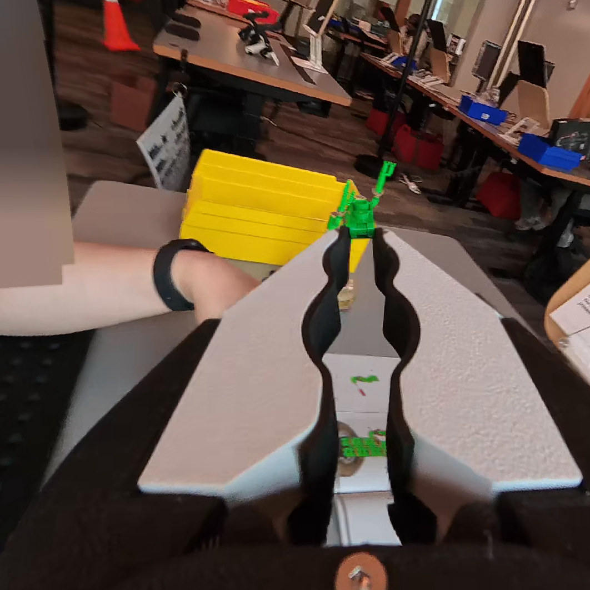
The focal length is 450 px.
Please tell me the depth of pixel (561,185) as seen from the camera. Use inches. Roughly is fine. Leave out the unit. 90
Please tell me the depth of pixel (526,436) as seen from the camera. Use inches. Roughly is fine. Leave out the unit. 3
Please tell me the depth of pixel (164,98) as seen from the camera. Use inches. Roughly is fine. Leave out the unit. 83
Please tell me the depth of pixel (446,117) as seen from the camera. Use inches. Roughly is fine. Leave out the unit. 130
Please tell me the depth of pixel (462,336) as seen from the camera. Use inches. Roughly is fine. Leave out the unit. 3
